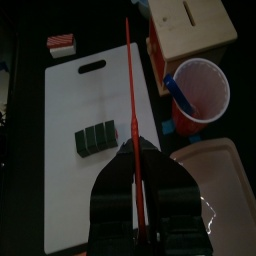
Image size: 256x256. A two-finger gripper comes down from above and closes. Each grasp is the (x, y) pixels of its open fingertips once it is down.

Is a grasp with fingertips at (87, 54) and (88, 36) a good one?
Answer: No

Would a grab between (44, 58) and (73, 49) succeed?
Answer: No

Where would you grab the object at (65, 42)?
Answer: [[49, 54], [78, 44]]

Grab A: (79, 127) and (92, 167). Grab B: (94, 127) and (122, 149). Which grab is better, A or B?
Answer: A

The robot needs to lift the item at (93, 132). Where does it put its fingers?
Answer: [[100, 121], [108, 158]]

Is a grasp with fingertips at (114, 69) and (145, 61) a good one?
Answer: Yes

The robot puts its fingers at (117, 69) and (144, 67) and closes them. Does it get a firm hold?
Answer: Yes

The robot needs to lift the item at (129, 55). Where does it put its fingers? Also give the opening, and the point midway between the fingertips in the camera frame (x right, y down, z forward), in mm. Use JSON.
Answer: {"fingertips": [[121, 64], [139, 61]], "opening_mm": 25, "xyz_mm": [2, -66, 212]}

